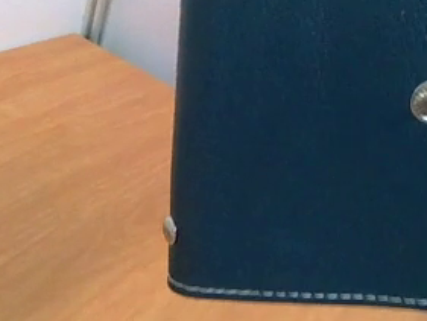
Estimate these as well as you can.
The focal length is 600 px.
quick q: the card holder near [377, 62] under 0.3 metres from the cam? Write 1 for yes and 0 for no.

1

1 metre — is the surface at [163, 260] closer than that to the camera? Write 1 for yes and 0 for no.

1

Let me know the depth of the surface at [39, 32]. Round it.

0.89 metres

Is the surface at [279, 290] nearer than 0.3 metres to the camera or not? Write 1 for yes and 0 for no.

1

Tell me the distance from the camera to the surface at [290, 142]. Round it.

0.12 metres

